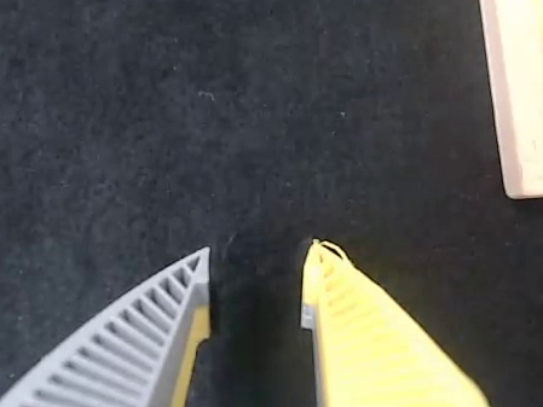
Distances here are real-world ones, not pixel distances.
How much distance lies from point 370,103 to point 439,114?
17 mm

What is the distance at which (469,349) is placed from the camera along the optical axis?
0.442 feet

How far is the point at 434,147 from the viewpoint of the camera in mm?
136

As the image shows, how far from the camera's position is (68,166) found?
13.4 cm

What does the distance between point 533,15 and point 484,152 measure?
0.037m

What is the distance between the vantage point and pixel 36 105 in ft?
0.440

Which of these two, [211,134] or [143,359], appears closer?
[143,359]

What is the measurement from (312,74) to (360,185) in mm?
30

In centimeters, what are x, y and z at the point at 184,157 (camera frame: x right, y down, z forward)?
(-2.2, -1.1, 13.5)

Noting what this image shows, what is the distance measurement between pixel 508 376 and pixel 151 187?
95 mm

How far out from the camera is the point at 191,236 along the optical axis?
0.440 ft

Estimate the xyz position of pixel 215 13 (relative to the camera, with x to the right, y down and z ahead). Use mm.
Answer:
(-14, -48, 136)

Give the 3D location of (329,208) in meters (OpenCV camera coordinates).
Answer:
(0.014, 0.001, 0.135)

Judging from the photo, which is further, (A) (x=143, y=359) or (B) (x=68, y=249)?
(B) (x=68, y=249)

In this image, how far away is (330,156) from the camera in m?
0.136

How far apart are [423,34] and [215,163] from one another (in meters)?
0.061

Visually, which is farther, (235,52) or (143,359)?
(235,52)

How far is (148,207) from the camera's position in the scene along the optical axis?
134 millimetres

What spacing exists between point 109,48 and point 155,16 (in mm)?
14

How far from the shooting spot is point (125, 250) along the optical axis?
134mm

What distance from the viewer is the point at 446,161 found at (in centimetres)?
13.6
